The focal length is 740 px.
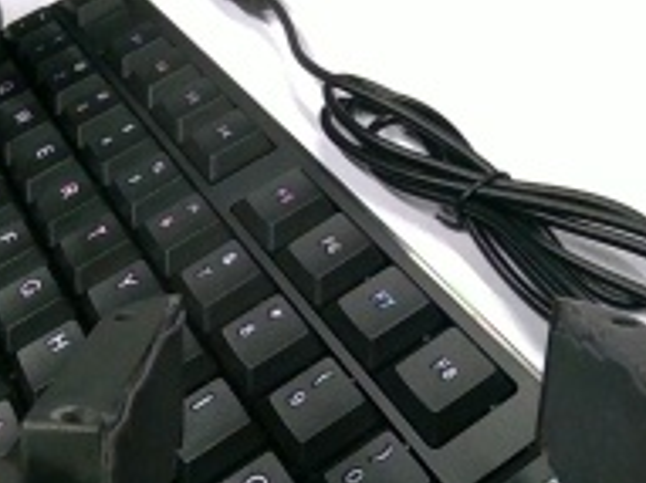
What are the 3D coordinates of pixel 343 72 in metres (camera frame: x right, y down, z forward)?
(0.006, -0.052, 0.232)

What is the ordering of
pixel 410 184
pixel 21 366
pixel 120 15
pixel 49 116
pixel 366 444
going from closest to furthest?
pixel 366 444 < pixel 21 366 < pixel 410 184 < pixel 49 116 < pixel 120 15

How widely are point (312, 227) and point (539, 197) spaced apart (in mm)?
52

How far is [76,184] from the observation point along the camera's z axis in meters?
0.184

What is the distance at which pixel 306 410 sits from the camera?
131mm

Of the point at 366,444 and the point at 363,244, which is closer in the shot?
the point at 366,444

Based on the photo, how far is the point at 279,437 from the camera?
13.3 centimetres

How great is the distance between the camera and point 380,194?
7.63 inches

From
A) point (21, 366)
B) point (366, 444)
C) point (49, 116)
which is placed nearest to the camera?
point (366, 444)

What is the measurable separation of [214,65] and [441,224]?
8.1cm

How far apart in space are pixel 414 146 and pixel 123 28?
0.326 ft

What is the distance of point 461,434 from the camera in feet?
0.417

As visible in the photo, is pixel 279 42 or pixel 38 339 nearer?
pixel 38 339

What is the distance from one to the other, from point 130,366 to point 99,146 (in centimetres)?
12.7

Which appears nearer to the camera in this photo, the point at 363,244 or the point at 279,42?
the point at 363,244

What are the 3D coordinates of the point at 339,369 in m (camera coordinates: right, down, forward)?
(0.003, 0.024, 0.136)

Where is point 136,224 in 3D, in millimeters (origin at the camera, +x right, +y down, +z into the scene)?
(-44, -4, 174)

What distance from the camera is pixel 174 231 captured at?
0.166 metres

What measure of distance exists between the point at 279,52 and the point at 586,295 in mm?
134

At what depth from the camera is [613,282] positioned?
6.19 inches

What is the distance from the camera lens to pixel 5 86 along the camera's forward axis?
0.220m

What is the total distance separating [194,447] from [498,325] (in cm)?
7.3

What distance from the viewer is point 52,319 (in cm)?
15.7
